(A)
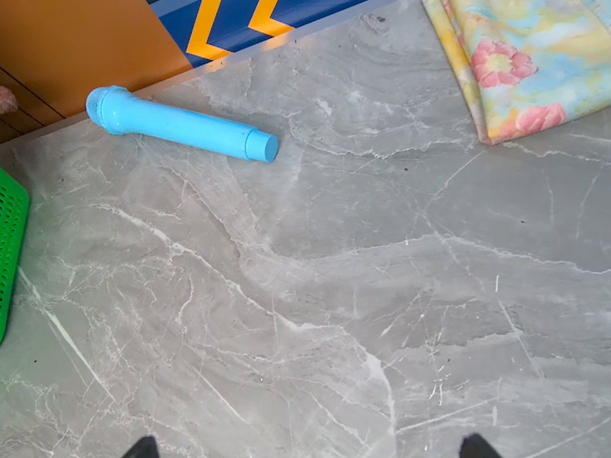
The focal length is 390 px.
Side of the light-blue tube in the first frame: left.
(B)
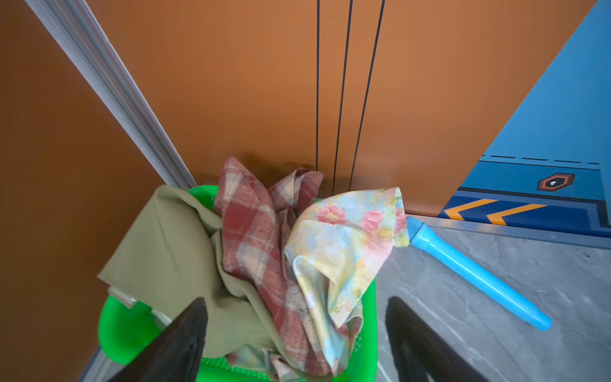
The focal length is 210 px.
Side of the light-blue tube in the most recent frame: right.
